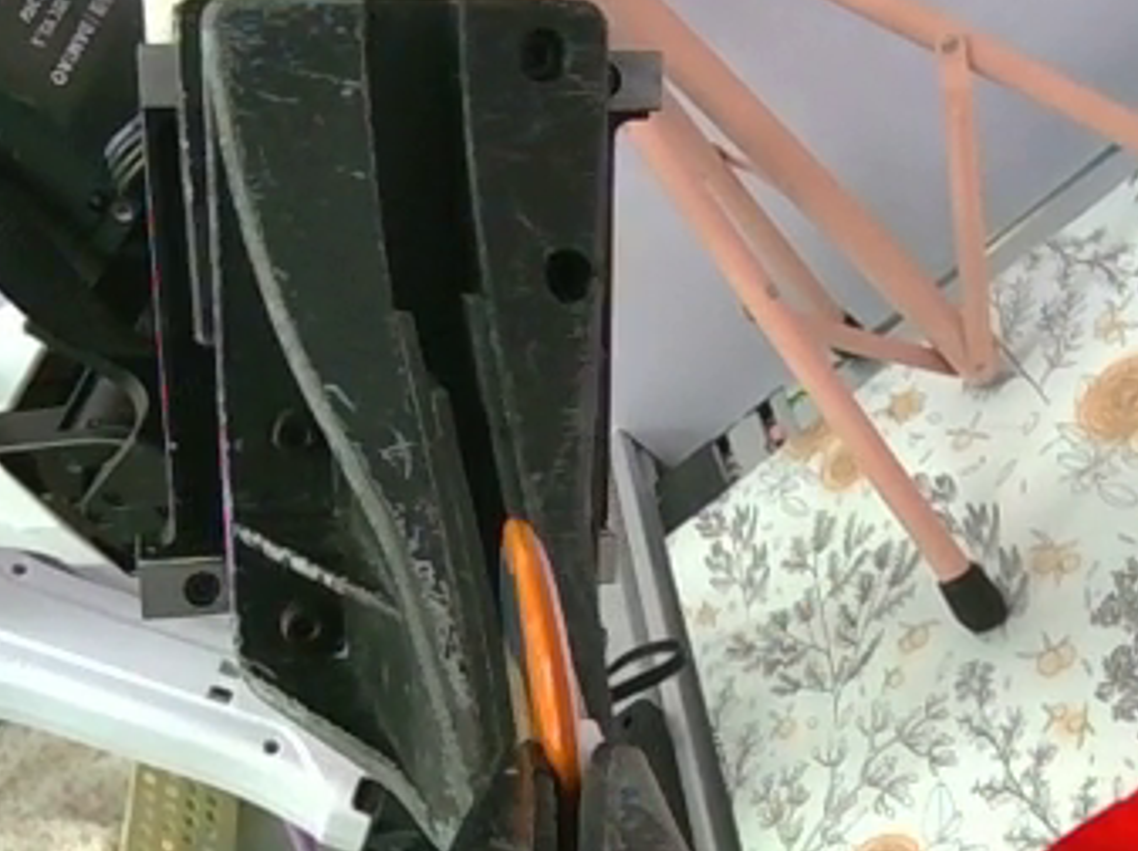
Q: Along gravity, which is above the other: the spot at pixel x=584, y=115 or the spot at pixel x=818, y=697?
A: The spot at pixel x=584, y=115
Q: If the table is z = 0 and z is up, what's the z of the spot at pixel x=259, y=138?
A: Around 375 mm
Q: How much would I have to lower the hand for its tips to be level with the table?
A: Around 329 mm
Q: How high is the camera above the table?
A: Around 416 mm
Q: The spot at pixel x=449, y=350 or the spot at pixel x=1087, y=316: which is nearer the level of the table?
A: The spot at pixel x=1087, y=316
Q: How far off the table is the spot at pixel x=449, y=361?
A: Around 341 mm
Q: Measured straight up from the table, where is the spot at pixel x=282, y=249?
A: Around 366 mm
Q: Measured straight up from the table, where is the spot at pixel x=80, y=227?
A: Around 373 mm
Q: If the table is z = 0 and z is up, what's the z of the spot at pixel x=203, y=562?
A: Around 339 mm
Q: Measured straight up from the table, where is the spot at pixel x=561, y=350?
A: Around 331 mm
